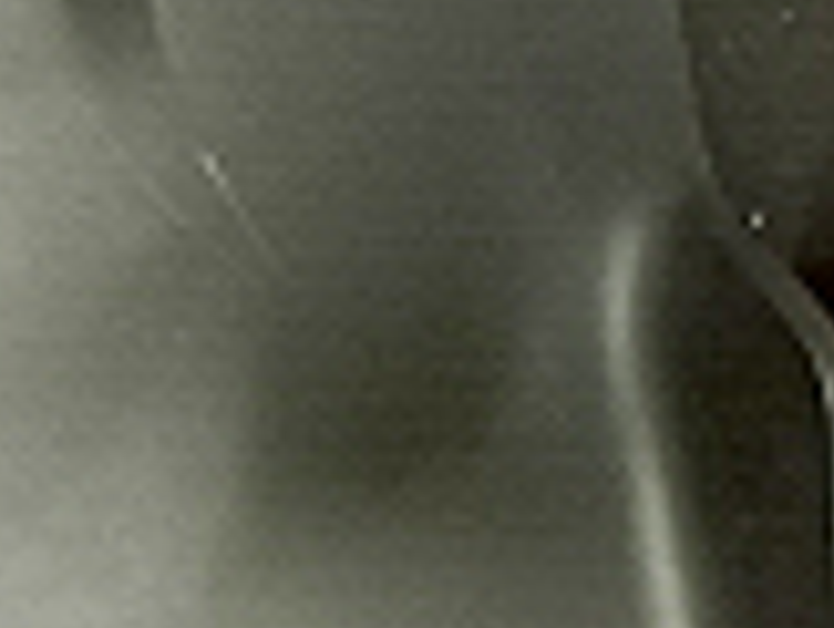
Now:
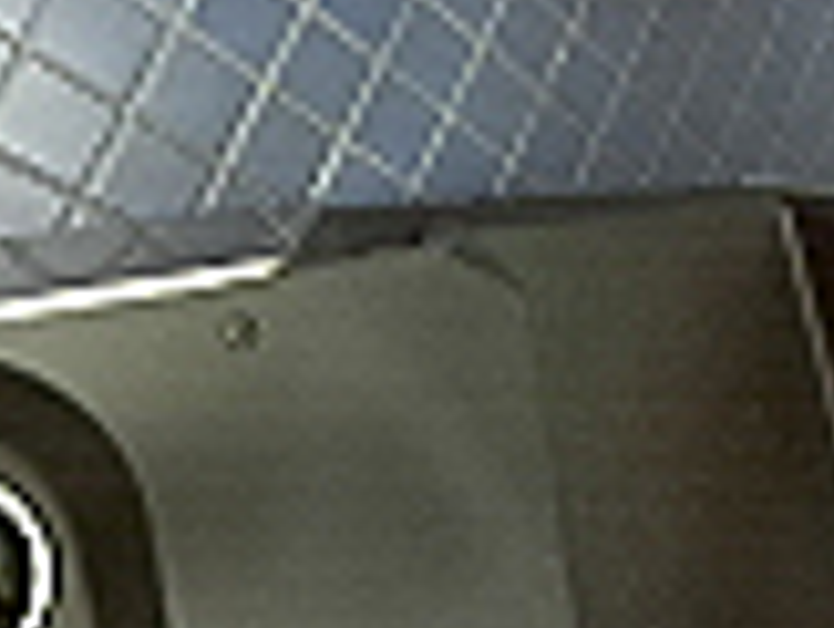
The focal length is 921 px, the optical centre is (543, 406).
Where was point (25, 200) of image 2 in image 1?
out of view
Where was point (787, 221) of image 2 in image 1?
out of view
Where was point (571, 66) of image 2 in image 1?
out of view
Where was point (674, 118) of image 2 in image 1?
out of view
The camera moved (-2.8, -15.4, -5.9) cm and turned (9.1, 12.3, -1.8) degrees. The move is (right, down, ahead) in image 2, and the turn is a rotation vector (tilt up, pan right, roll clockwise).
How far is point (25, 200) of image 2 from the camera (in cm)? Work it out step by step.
In image 1: out of view, so can't triangulate
Depth ≈ 44.6 cm
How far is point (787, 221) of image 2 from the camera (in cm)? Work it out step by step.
In image 1: out of view, so can't triangulate
Depth ≈ 43.9 cm
